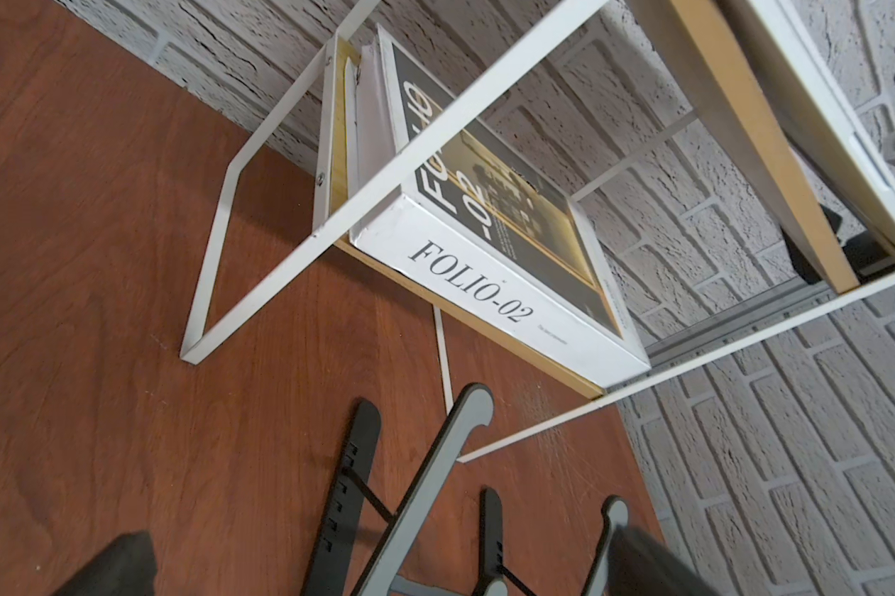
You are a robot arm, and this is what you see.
the big book near <493, 279> forward offset from fingertips along the gripper's axis: 18.4 cm
the big book near <493, 279> left-right relation to gripper: right
